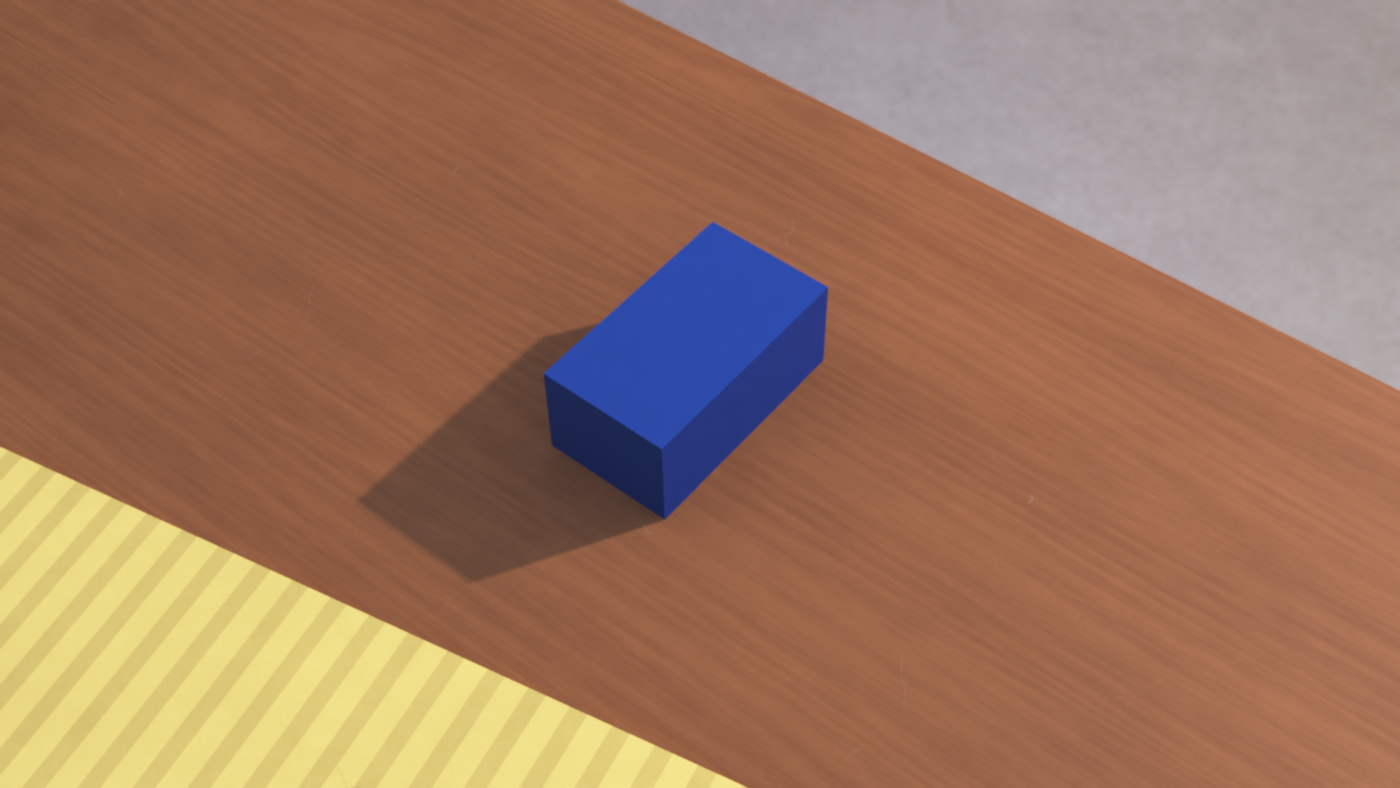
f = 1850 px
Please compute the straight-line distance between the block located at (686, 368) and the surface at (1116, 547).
10.0 cm

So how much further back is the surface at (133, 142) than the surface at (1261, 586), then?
9.0 cm

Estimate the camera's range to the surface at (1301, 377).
42.6 cm

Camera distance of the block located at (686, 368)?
39.7 cm

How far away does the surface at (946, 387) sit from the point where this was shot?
42.6 cm

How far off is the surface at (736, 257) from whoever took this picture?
41.7 cm

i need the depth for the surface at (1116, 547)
39.7 cm

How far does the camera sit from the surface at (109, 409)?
42.4 cm

